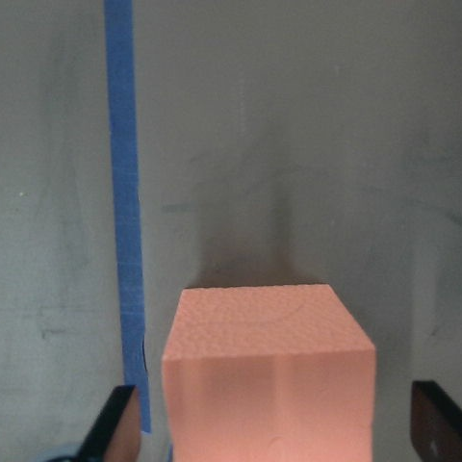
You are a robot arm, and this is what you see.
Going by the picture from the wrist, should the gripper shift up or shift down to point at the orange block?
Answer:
up
